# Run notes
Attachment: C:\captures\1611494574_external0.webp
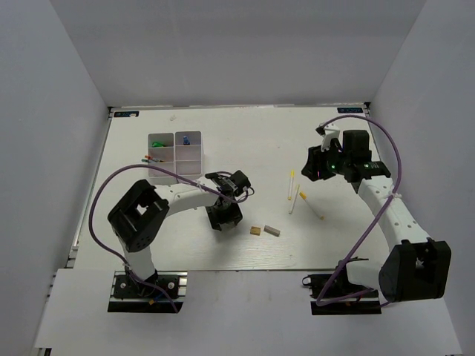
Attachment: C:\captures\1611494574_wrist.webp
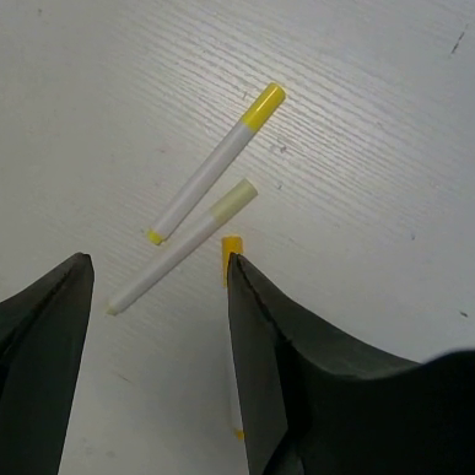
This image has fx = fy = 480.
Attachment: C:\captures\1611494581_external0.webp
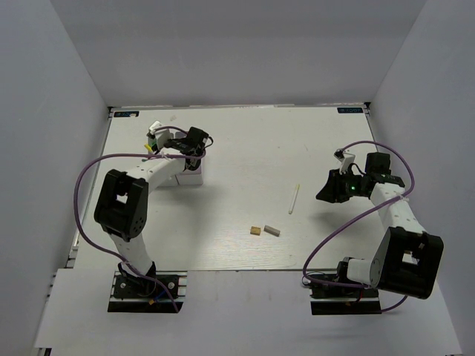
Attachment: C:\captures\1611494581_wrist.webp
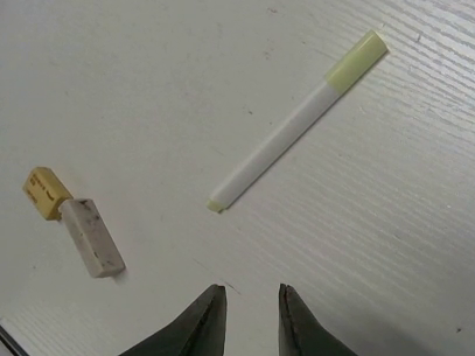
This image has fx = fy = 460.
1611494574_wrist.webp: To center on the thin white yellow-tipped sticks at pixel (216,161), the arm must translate right.
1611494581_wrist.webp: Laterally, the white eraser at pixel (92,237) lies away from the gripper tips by 10.8 cm left.
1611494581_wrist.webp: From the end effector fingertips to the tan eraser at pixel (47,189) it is 22.4 cm.
